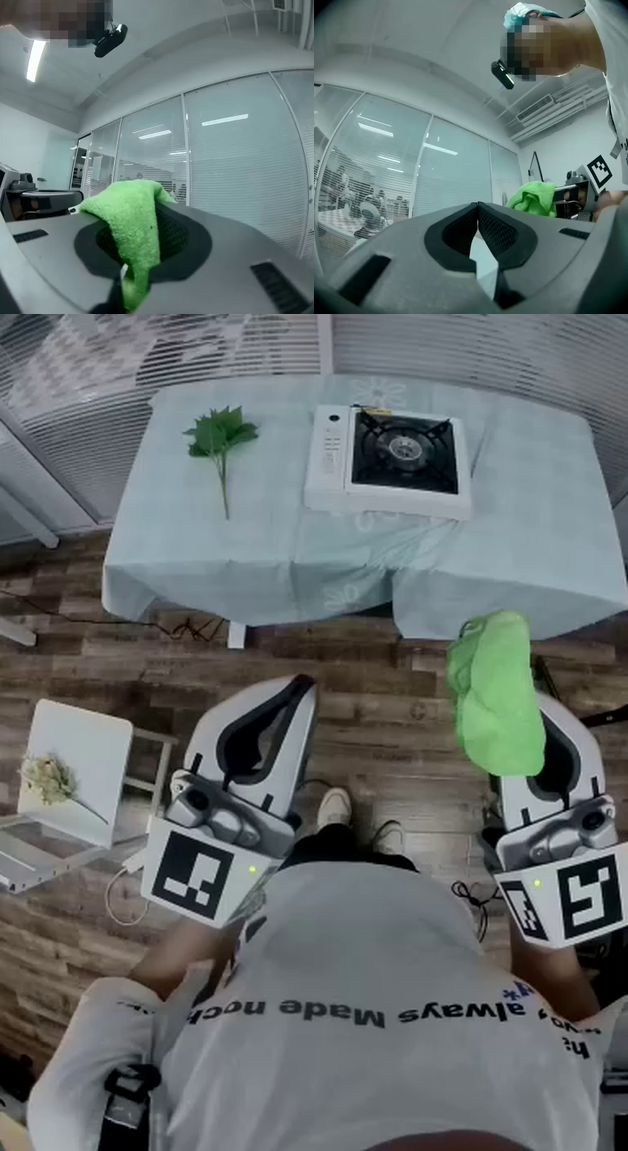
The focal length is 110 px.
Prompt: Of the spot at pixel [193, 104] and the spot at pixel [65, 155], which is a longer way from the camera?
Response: The spot at pixel [65, 155].

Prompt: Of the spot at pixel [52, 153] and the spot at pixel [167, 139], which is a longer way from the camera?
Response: The spot at pixel [52, 153].

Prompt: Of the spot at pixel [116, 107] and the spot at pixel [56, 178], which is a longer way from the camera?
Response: The spot at pixel [56, 178].

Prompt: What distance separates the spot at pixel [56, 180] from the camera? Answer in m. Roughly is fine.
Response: 2.2 metres.

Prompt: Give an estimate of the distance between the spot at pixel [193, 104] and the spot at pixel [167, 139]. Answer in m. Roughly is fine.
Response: 0.5 metres.

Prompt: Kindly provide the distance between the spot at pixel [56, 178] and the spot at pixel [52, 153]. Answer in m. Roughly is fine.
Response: 0.7 metres.

